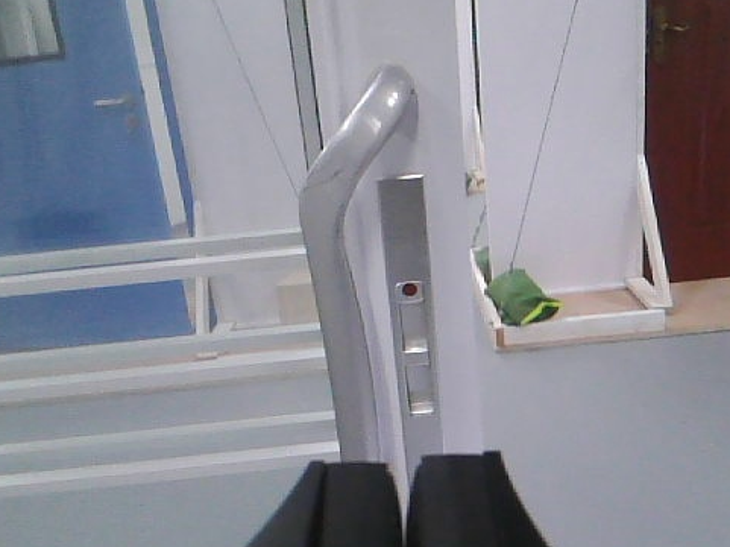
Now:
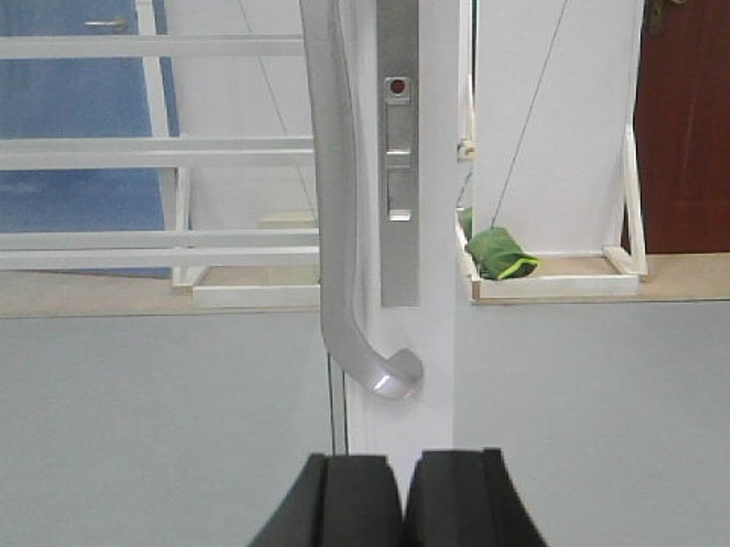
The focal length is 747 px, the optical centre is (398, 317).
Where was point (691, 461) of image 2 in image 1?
out of view
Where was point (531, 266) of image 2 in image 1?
[554, 309]
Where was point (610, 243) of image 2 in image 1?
[632, 275]
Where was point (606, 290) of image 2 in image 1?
[632, 327]
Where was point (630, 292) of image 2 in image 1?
[657, 327]
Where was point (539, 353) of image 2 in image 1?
[570, 400]
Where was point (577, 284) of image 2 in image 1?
[602, 322]
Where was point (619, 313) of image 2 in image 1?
[649, 350]
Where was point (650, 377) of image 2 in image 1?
[687, 420]
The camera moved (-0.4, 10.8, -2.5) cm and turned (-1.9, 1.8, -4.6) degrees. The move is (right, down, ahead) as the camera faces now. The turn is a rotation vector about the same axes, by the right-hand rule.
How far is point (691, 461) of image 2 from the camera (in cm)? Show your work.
In image 1: out of view, so can't triangulate
Depth ≈ 179.7 cm
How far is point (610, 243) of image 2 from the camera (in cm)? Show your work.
In image 1: (632, 275)
Lens distortion: small
Corrected for the turn = (632, 275) rotated by (1.9, -1.8, 4.6) degrees = (611, 268)
Shift in y = 268 − 243 = 25 px
Pixels from centre = 268 − 317 = -49 px
Depth = (focal length × move down − pixels from centre × move ahead) ÷ shift = (747 × 10.8 − (-49) × (-2.5)) ÷ 25 = (8067.6 − 122.5) ÷ 25 = 7945.1 ÷ 25 = 317.8 cm
